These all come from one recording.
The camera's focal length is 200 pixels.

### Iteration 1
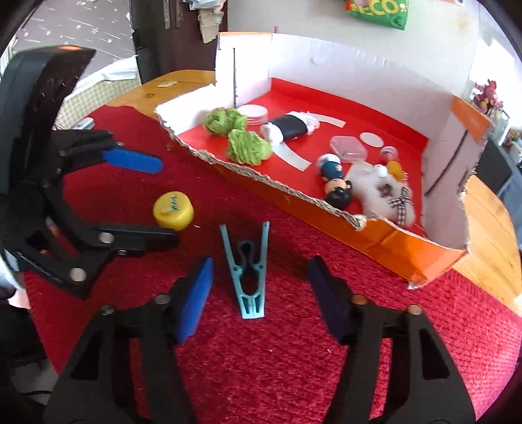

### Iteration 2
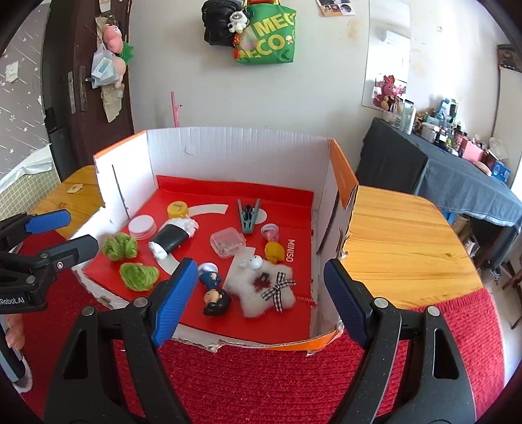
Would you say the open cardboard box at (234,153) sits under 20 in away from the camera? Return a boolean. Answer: true
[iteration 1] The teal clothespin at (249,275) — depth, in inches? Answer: Somewhere near 4.7 in.
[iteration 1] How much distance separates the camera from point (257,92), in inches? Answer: Approximately 11.1 in.
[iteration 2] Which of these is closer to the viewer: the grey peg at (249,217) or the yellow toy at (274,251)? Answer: The yellow toy is closer to the camera.
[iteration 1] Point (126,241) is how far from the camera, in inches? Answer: The camera is 3.7 in from point (126,241).
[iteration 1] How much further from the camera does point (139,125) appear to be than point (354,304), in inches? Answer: Something like 6.7 in.
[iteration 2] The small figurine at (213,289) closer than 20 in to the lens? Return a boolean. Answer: true
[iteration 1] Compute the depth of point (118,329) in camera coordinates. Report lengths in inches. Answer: The depth is 2.1 in.
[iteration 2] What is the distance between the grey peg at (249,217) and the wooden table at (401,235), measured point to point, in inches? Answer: About 9.3 in apart.
